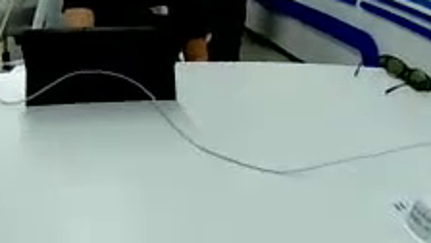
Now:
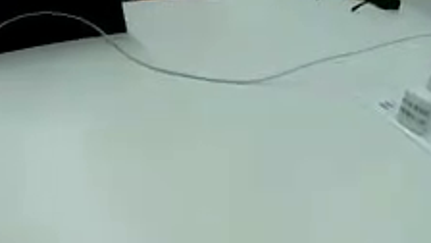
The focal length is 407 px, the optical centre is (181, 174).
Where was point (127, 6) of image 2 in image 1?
[179, 71]
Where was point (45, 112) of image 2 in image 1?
[98, 179]
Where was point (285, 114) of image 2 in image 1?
[308, 209]
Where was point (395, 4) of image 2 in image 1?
[429, 87]
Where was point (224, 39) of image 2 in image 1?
[263, 119]
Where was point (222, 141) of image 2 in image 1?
[250, 231]
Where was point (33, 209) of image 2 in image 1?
out of view
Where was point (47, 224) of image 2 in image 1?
out of view
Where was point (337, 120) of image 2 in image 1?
[352, 219]
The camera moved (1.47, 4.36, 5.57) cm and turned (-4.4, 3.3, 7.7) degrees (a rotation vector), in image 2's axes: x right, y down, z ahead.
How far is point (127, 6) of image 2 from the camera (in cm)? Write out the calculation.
In image 1: (179, 71)
Lens distortion: too large to triangulate
Estimated depth ≈ 66.3 cm
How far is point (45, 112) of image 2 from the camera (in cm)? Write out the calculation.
In image 1: (98, 179)
Lens distortion: too large to triangulate
Estimated depth ≈ 36.5 cm
